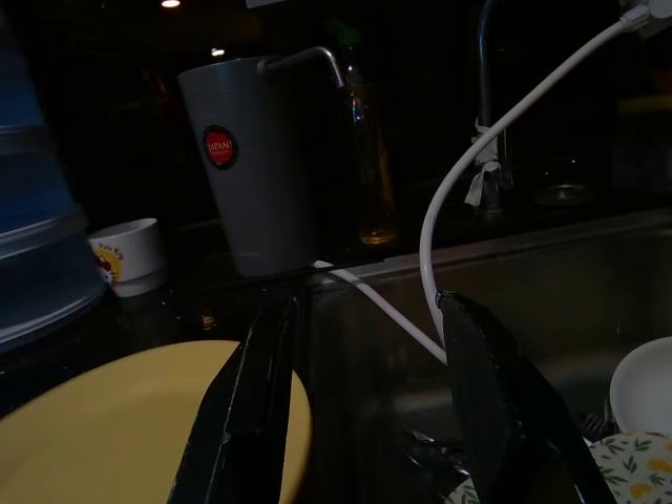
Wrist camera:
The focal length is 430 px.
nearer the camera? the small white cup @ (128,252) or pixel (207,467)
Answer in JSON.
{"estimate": "pixel (207,467)"}
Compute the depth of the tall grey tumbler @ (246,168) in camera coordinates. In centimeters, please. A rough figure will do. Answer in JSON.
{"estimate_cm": 47}
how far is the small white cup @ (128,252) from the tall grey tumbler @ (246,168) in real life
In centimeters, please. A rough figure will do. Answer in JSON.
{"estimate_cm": 19}
